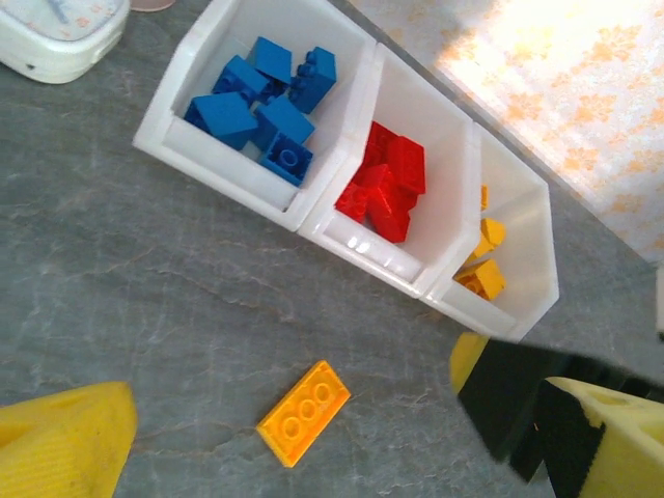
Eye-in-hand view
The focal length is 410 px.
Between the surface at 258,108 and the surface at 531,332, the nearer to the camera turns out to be the surface at 258,108.
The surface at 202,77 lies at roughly 0.317 meters from the camera.
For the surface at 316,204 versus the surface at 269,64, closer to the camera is the surface at 316,204.
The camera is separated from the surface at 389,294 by 0.362 meters.
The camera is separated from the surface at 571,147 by 0.634 meters.
